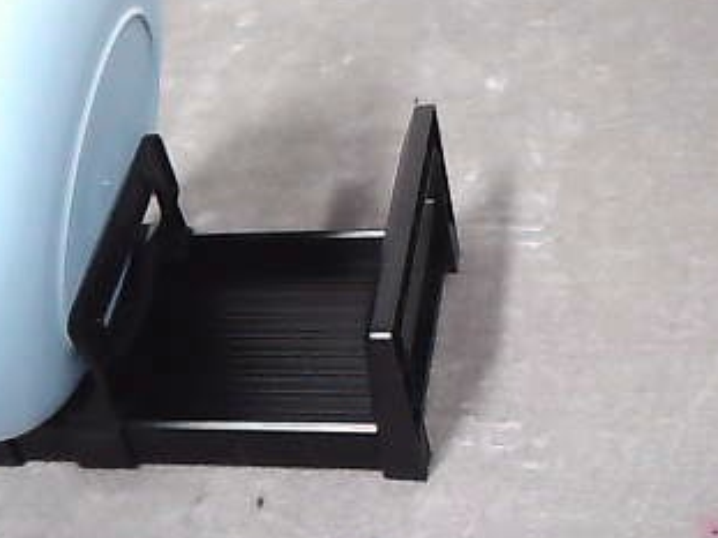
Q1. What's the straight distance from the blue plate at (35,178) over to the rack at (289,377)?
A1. 0.149 metres.

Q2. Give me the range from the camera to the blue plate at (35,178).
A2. 0.295 metres.

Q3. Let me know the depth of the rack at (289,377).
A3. 0.411 metres.

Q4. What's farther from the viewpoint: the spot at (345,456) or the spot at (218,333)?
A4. The spot at (218,333).

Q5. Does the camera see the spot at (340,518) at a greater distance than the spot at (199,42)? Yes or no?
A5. No.

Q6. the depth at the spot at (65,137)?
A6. 0.304 metres.

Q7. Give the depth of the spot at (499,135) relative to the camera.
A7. 0.502 metres.

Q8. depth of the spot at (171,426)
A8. 0.386 metres.

